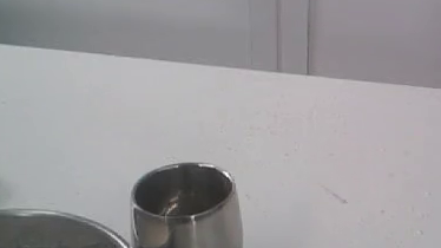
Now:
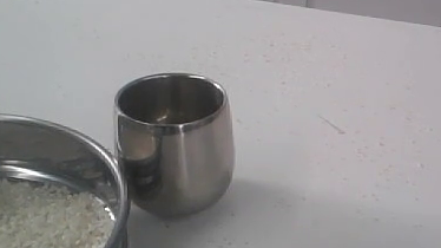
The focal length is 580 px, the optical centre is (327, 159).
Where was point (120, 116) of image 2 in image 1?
[136, 209]
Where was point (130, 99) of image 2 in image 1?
[144, 192]
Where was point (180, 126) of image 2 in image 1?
[192, 217]
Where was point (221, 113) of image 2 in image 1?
[230, 200]
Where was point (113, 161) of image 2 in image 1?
out of view
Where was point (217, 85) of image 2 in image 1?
[225, 173]
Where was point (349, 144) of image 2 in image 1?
[352, 214]
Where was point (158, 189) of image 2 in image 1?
out of view
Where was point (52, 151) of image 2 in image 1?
[74, 241]
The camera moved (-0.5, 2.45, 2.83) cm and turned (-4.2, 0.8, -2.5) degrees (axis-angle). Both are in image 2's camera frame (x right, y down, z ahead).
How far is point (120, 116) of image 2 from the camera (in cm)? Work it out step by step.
In image 1: (136, 209)
Lens distortion: small
Corrected for the turn = (136, 209) rotated by (4.2, -0.8, 2.5) degrees = (127, 158)
Parallax in y = 158 − 116 = 42 px
Pixels from centre = 158 − 159 = -1 px
Depth = (focal length × move down − pixels from centre × move ahead) / parallax = (580 × 2.45 − (-1) × 2.83) / 42 = (1421 − (-2.83)) / 42 = 1423.83 / 42 = 33.9 cm
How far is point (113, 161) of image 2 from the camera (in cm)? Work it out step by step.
In image 1: out of view, so can't triangulate
Depth by eye ≈ 35.5 cm
